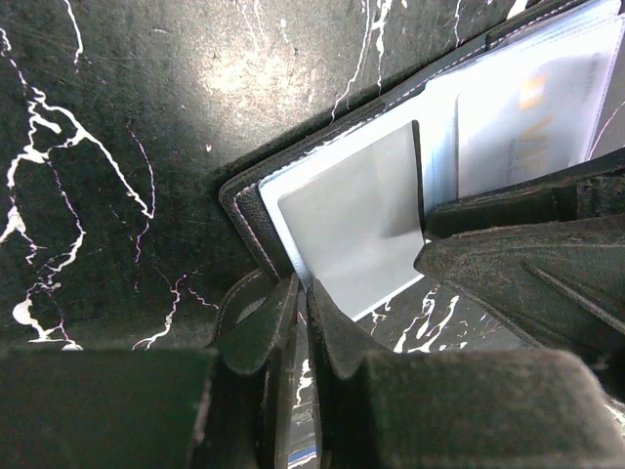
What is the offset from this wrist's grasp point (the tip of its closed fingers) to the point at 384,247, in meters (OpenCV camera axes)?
(0.034, -0.015, 0.009)

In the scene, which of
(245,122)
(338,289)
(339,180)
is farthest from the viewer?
(338,289)

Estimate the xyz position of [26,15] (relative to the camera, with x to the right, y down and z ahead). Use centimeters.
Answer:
(-5.5, -4.4, 7.5)

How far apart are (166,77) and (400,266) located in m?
0.121

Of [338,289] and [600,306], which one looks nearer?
[600,306]

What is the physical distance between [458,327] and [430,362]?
24.6cm

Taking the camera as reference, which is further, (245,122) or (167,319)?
(167,319)

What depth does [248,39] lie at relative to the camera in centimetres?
9.5

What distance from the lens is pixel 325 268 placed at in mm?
149

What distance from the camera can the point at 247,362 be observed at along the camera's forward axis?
71 mm

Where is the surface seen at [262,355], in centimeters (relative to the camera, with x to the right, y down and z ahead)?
(-0.9, 2.3, 7.5)

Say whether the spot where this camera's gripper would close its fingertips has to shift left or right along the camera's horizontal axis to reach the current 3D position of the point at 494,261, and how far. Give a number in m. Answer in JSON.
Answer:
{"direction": "right", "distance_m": 0.065}

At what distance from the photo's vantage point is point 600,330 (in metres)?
0.124

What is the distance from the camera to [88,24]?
7.9 centimetres

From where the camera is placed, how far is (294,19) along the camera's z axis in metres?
0.097

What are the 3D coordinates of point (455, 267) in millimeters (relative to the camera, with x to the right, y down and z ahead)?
(53, 11, 135)

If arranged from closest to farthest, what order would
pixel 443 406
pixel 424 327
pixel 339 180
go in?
pixel 443 406, pixel 339 180, pixel 424 327

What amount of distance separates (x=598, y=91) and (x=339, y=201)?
107 millimetres

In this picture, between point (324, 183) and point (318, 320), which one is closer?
point (318, 320)

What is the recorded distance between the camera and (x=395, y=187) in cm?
14.1

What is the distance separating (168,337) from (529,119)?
157 mm

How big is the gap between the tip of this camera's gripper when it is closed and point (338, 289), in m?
0.020

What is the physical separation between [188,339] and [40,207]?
7.4cm

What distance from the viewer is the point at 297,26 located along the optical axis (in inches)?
3.86

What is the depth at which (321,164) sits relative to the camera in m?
0.121

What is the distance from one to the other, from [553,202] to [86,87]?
0.495 ft

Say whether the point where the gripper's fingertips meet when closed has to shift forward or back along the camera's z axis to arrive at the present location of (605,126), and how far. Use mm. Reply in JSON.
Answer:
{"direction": "forward", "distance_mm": 41}
